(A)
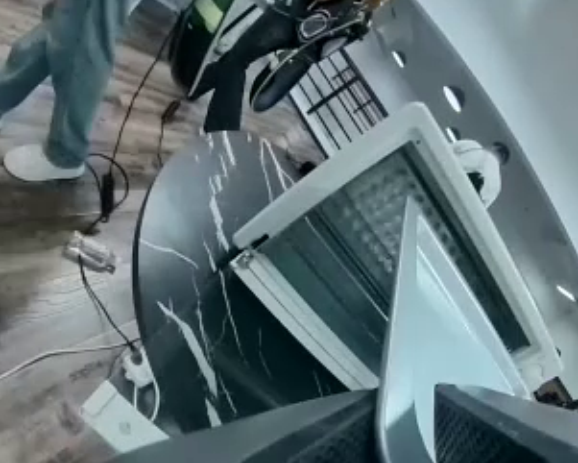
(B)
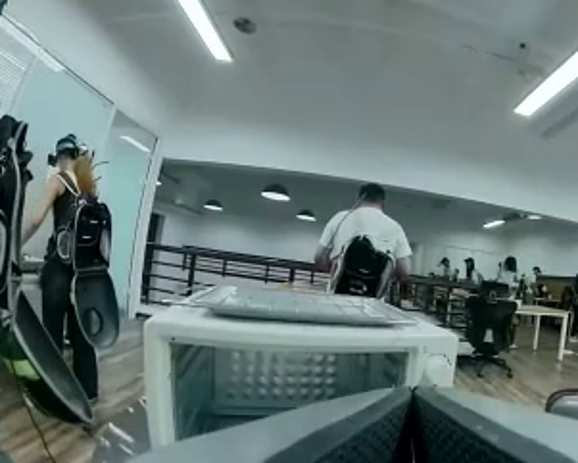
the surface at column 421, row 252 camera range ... 4.34 m.
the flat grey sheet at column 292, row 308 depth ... 0.43 m.
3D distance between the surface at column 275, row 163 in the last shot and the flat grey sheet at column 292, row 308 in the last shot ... 3.58 m.
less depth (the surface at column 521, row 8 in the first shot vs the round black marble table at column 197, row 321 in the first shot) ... The round black marble table at column 197, row 321 in the first shot.
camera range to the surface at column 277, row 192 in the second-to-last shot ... 0.55 m.
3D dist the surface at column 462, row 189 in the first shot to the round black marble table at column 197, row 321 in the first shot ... 0.28 m.
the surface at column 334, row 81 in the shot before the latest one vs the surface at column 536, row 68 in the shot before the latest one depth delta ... 1.61 m.
